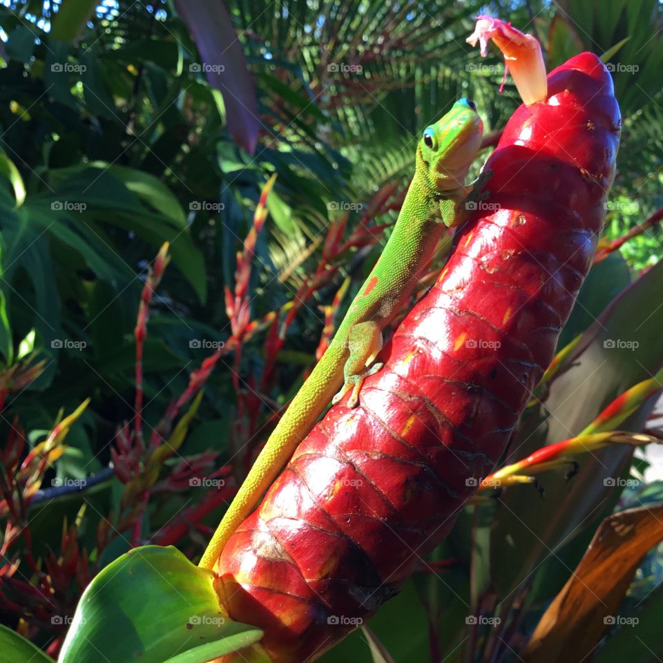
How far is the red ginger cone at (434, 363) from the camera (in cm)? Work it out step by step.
Opposite edges: (618, 118), (262, 649)
True size ~ 13.4 cm
Size in the image = sqrt((618 - 262)**2 + (649 - 118)**2) = 639 px
Focal length ~ 760 px
Distance = focal length * true size / size in the image = 760 * 13.4 / 639 = 15.9 cm
